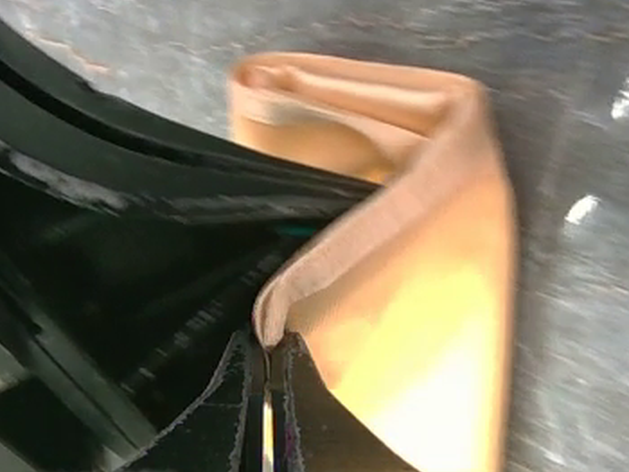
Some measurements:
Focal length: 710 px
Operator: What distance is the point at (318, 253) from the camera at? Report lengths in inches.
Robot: 5.8 inches
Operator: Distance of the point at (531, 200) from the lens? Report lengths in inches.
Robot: 6.8 inches
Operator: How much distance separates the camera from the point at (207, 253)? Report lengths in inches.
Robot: 5.6 inches
